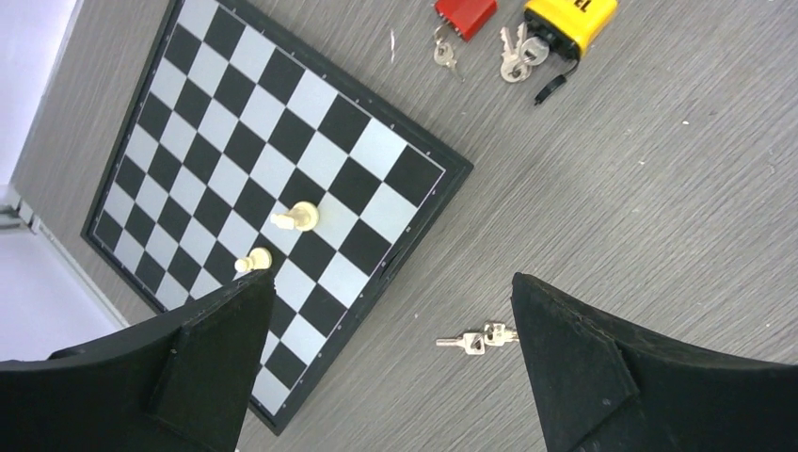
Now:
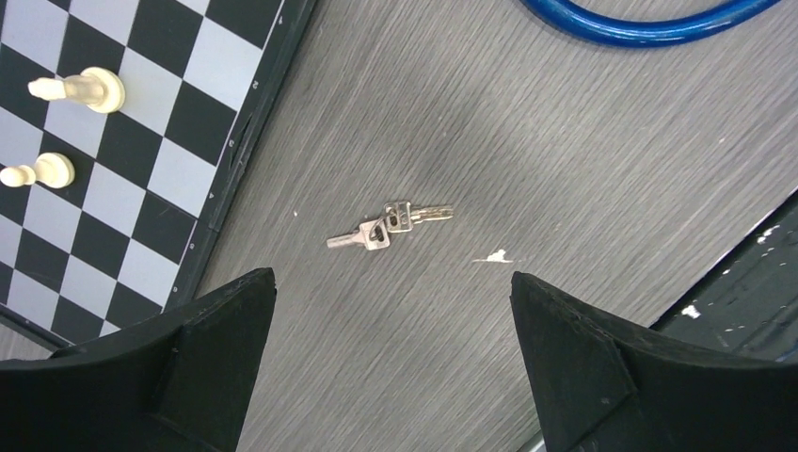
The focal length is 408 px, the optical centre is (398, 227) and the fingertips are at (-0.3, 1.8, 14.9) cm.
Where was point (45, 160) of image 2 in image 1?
[258, 253]
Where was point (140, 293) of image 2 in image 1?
[294, 352]
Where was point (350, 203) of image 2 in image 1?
[459, 316]
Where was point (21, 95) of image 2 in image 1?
[252, 209]
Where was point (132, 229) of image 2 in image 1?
[299, 307]
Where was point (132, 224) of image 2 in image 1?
[300, 304]
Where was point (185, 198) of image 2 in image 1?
[343, 294]
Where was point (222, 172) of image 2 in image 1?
[372, 282]
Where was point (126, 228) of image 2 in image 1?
[296, 306]
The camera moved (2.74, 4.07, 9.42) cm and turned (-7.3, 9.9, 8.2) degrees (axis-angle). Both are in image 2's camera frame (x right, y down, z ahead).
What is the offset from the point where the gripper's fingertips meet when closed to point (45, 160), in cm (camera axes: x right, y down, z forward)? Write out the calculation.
In image 1: (258, 253)
Lens distortion: small
With the camera's turn undone = (258, 253) rotated by (7.3, -9.9, -8.2) degrees = (176, 228)
Shift in x = 176 - 45 = 131 px
Pixels from centre = 176 - 398 = -222 px
Depth = (focal length × move right - pixels from centre × move ahead) / shift = (408 × 2.74 - (-222) × 9.42) / 131 = (1117.92 - (-2091.24)) / 131 = 3209.16 / 131 = 24.5 cm
Right of the camera ≈ -21.5 cm
Down from the camera ≈ -4.1 cm
Offset = (right, down, depth) - fingertips = (-21.5, -4.1, 24.5) - (-0.3, 1.8, 14.9) = (-21.2, -5.9, 9.6) cm
If I closed now, would that point be between the fingertips? no
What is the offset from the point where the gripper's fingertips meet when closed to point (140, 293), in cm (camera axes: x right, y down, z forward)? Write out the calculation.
In image 1: (294, 352)
Lens distortion: small
With the camera's turn undone = (294, 352) rotated by (7.3, -9.9, -8.2) degrees = (236, 321)
Shift in x = 236 - 140 = 96 px
Pixels from centre = 236 - 398 = -162 px
Depth = (focal length × move right - pixels from centre × move ahead) / shift = (408 × 2.74 - (-162) × 9.42) / 96 = (1117.92 - (-1526.04)) / 96 = 2643.96 / 96 = 27.5 cm
Right of the camera ≈ -17.6 cm
Down from the camera ≈ 4.5 cm
Offset = (right, down, depth) - fingertips = (-17.6, 4.5, 27.5) - (-0.3, 1.8, 14.9) = (-17.3, 2.7, 12.6) cm
If I closed now, would that point be between the fingertips? no
